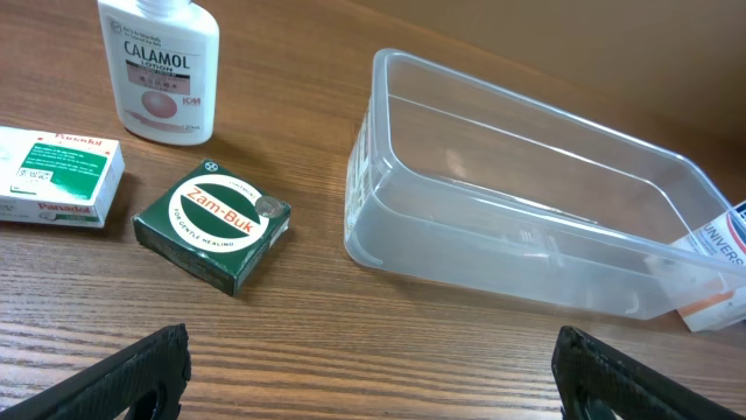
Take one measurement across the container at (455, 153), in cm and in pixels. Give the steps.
True size ≈ 15.3 cm
Endpoints: (528, 298), (573, 115)
Size in the image = sqrt((573 - 528)^2 + (298 - 115)^2) = 188 px
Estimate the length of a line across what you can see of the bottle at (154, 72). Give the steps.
True size ≈ 6.2 cm
Endpoints: (110, 72), (216, 72)
Size in the image = 216 - 110 = 106 px
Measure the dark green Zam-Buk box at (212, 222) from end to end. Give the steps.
True size ≈ 6.6 cm
Endpoints: (164, 195), (265, 253)
Size in the image = sqrt((265 - 164)^2 + (253 - 195)^2) = 116 px
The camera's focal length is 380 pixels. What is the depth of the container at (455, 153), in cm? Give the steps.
Depth = focal length * true size / size in the image = 380 * 15.3 / 188 = 30.9 cm
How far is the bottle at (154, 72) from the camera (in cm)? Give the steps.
Depth = focal length * true size / size in the image = 380 * 6.2 / 106 = 22.2 cm
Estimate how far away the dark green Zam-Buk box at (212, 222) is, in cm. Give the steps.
Depth = focal length * true size / size in the image = 380 * 6.6 / 116 = 21.6 cm
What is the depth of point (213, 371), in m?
0.194
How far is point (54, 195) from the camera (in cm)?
19.1
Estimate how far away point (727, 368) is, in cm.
34.1
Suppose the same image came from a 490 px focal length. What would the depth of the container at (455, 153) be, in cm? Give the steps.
Depth = focal length * true size / size in the image = 490 * 15.3 / 188 = 39.9 cm
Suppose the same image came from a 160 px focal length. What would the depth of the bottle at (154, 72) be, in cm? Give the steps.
Depth = focal length * true size / size in the image = 160 * 6.2 / 106 = 9.4 cm
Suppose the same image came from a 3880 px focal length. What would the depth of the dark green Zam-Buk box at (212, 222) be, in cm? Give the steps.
Depth = focal length * true size / size in the image = 3880 * 6.6 / 116 = 220.8 cm
